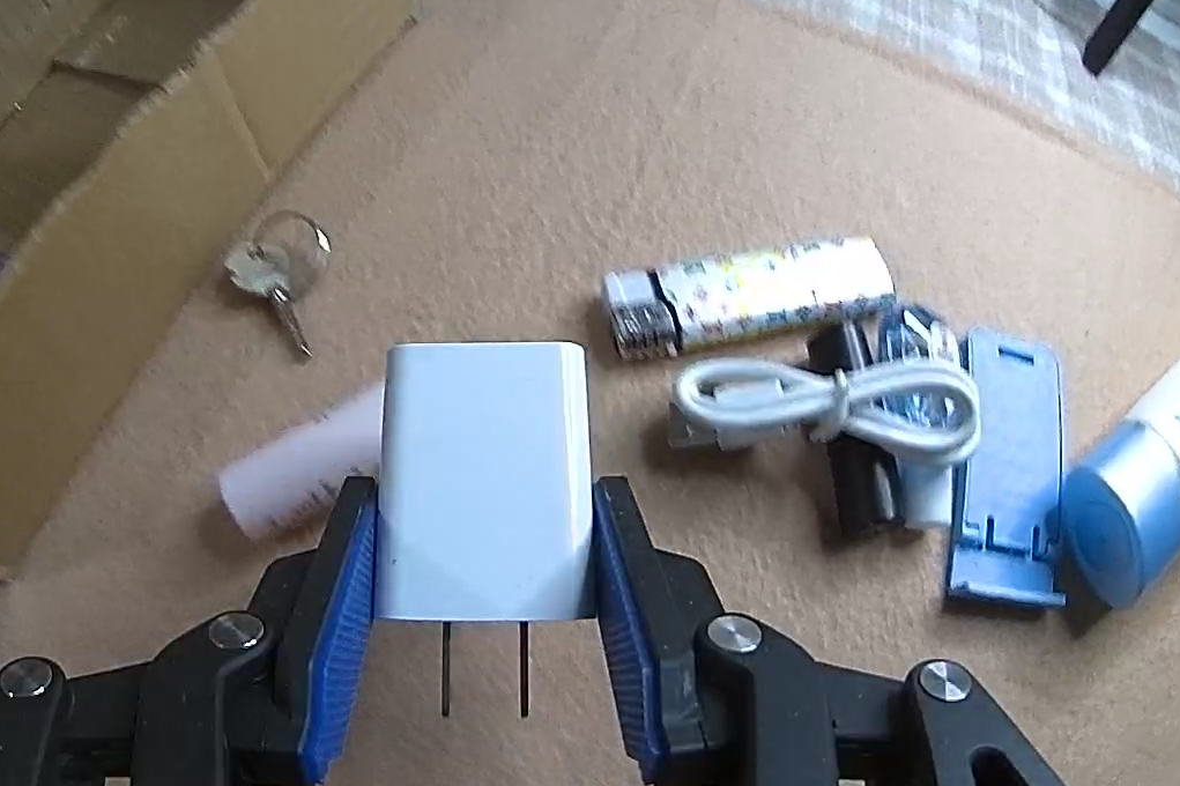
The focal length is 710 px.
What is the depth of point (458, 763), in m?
0.135
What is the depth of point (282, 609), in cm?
8.1
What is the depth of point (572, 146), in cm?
21.7
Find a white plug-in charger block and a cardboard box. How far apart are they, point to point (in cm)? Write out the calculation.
White plug-in charger block: at (482, 488), depth ≈ 10.7 cm
Cardboard box: at (84, 127), depth ≈ 24.2 cm
Difference in the image plane ≈ 18.6 cm
Depth difference = 24.2 - 10.7 = 13.5 cm
Total distance = sqrt(difference in the image plane^2 + depth difference^2) = sqrt(18.6^2 + 13.5^2) = 23.0 cm
